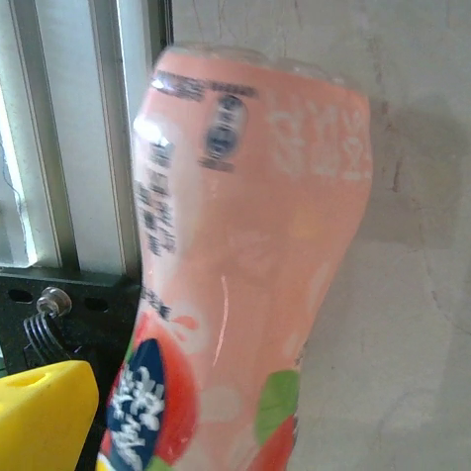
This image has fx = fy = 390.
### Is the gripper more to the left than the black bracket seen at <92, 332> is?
No

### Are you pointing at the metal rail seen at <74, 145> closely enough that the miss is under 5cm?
No

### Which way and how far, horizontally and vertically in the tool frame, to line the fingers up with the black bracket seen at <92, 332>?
It's 8.7cm to the left and 4.2cm down.

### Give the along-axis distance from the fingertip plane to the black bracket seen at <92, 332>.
6.7cm.

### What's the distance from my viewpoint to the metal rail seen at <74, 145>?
14.6cm or so.

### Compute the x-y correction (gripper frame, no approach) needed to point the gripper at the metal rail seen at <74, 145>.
You'd move 8.1cm to the left and 3.8cm up.

